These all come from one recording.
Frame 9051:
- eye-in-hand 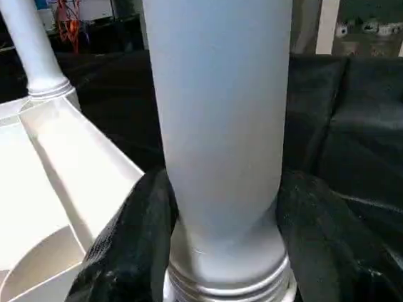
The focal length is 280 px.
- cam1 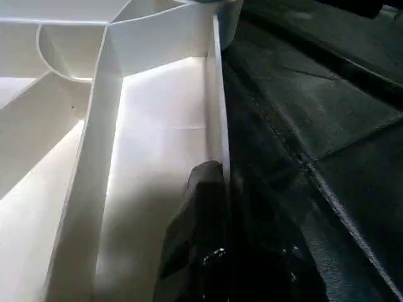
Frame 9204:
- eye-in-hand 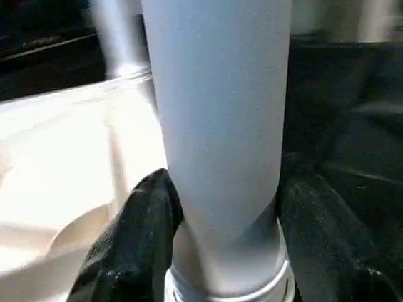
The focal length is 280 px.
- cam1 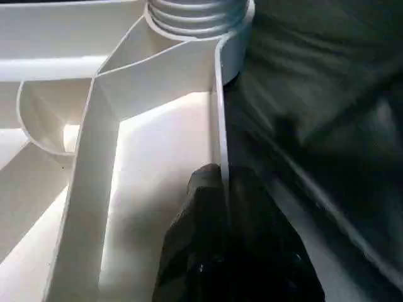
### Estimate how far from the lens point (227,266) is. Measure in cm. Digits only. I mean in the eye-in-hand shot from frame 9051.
7.4

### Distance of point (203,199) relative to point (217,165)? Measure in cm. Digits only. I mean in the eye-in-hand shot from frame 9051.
1.0

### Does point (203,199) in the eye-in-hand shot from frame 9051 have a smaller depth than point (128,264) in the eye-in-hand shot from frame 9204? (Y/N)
N

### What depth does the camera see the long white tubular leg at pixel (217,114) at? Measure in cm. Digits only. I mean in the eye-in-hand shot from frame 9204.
5.8

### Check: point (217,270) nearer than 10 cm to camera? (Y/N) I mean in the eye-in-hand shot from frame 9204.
Y

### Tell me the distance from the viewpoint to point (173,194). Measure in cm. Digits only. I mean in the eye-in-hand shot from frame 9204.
7.2

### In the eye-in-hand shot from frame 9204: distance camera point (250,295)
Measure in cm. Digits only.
8.1

